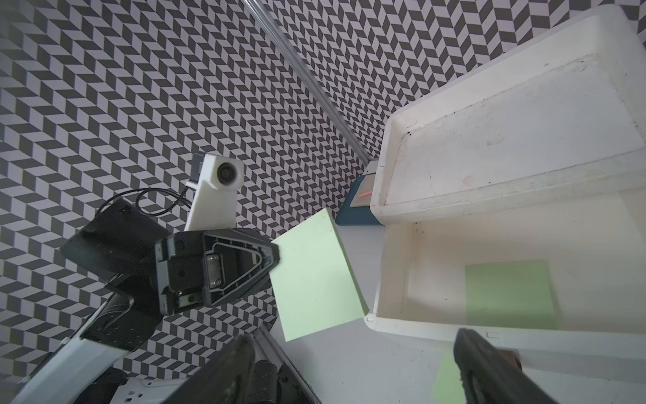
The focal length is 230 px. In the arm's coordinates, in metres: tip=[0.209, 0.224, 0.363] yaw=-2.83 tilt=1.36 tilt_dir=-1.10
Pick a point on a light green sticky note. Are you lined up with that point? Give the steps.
Light green sticky note: pixel (319, 298)
Going straight down, the gripper lands at: (436, 396)
Offset right in the image: about -0.046 m
Offset up in the image: about 0.049 m
Image right, in the arm's axes = (cos(yaw), sin(yaw)) = (cos(-2.83), sin(-2.83)) = (-0.952, -0.307)
Image up, in the arm's axes = (-sin(yaw), cos(yaw)) = (0.307, -0.952)
Move = offset right * image right + offset up * image up = -0.046 * (-0.952, -0.307) + 0.049 * (0.307, -0.952) = (0.059, -0.033) m
Target = tip + move = (0.209, 0.224) + (0.059, -0.033) = (0.268, 0.191) m
Distance to move = sqrt(0.059^2 + (-0.033)^2) = 0.068 m
Lined up (within 0.02 m)? 0.068 >= 0.02, so no
